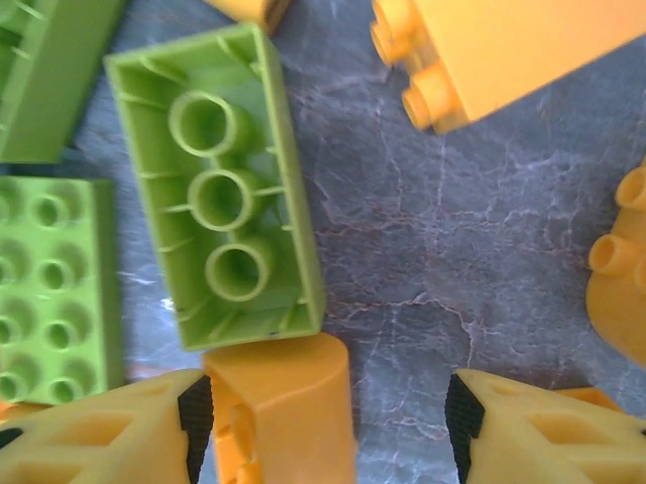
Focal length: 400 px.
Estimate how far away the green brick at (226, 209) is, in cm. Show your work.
Real span ≈ 6.4 cm
Endpoints: (185, 37), (258, 340)
Apparent span = √((258 − 185)² + (340 − 37)²) = 312 px
Distance = focal length × real span ÷ apparent span = 400 × 6.4 ÷ 312 = 8.2 cm
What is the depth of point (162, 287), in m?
0.111
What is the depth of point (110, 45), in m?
0.100
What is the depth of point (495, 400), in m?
0.073
